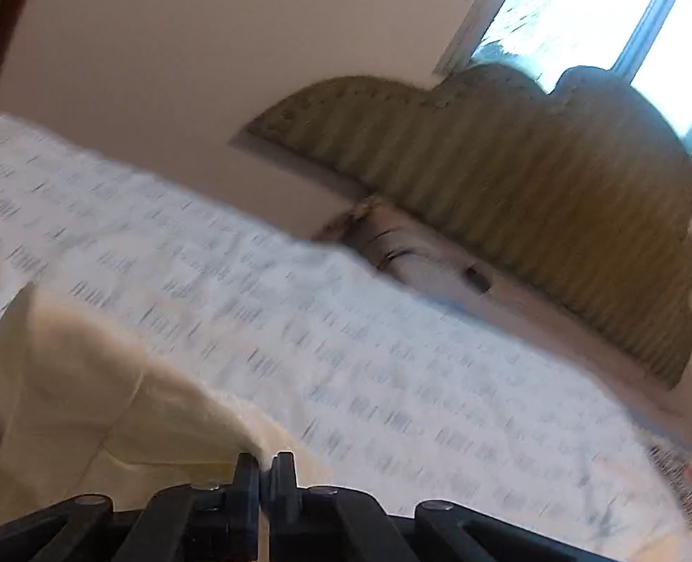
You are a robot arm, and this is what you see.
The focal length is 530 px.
Is the point at (365, 166) less than 2.5 m from the camera? yep
The point at (494, 59) — depth? Measure in m. Roughly is fine. Digits only. 1.4
Hey, which is nearer the camera, the point at (42, 42) or the point at (453, 235)? point at (42, 42)
